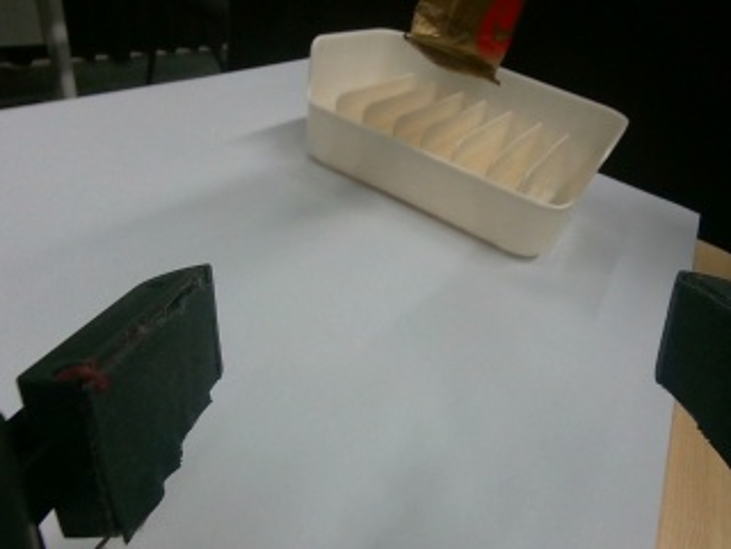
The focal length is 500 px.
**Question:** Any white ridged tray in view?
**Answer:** yes

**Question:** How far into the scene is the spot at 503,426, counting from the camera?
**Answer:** That's 0.236 meters.

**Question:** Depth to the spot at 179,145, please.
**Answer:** Maybe 0.398 meters.

